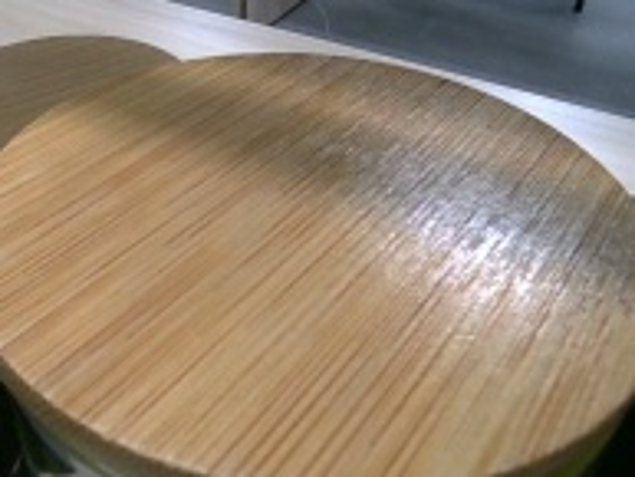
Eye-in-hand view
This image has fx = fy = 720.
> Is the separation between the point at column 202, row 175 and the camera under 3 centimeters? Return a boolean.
False
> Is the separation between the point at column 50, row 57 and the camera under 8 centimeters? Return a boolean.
False
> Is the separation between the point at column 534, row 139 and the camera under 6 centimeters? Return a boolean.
False
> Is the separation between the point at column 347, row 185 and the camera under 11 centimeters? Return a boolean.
True
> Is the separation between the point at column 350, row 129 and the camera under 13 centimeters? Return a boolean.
True
